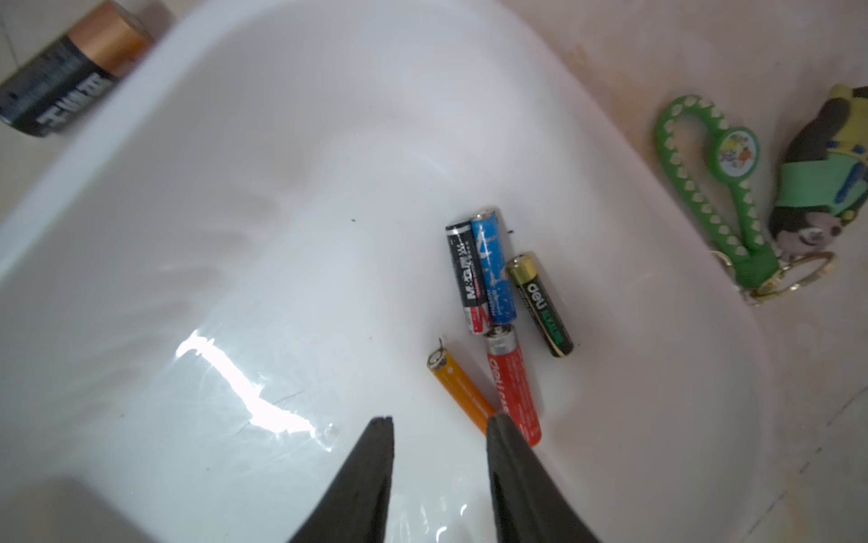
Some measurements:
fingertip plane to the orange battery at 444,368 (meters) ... 0.032
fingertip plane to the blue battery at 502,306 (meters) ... 0.041
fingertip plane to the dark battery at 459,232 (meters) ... 0.051
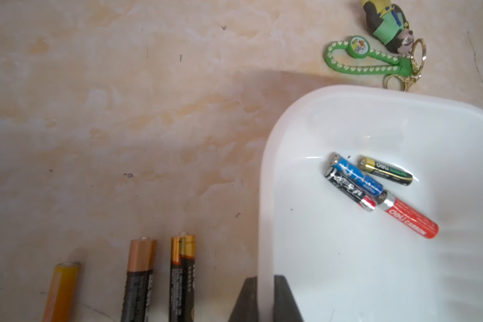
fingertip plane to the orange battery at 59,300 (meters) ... 0.007
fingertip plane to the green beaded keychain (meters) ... 0.157
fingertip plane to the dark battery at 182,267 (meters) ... 0.021
